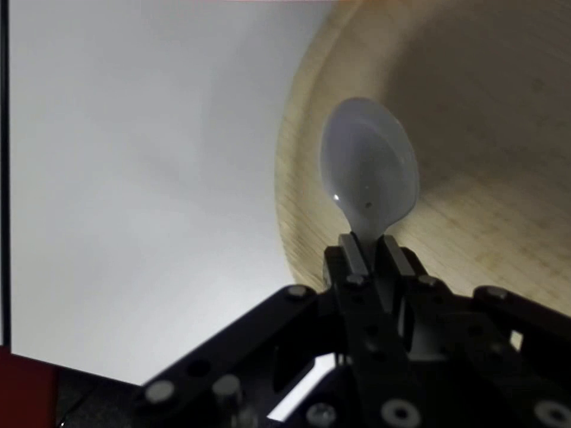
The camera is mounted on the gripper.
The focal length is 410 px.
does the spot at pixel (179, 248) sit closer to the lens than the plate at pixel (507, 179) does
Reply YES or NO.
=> NO.
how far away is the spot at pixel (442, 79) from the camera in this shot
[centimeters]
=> 20.4 cm.
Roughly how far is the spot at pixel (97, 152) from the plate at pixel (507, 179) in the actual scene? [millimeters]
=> roughly 240 mm
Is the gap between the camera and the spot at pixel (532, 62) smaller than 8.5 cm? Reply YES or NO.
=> NO.
